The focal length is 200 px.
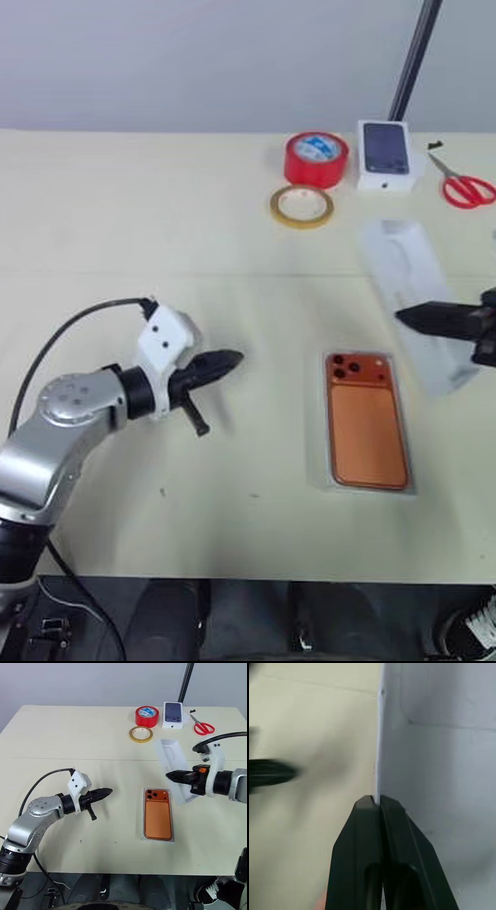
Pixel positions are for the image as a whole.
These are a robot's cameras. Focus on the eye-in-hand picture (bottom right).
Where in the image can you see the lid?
(452, 781)

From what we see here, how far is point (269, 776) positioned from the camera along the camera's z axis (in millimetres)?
232

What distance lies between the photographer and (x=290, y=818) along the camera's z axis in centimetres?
30.4

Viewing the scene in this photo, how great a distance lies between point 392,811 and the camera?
7.3 centimetres

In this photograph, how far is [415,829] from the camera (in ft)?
0.232

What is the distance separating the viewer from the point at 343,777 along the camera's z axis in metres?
0.299

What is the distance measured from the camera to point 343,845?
6.4 centimetres

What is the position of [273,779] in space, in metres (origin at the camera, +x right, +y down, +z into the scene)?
(-0.118, -0.008, 0.235)

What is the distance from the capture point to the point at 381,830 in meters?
0.074

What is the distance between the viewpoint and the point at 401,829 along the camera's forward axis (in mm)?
69

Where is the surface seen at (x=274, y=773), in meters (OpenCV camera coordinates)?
(-0.117, -0.015, 0.235)
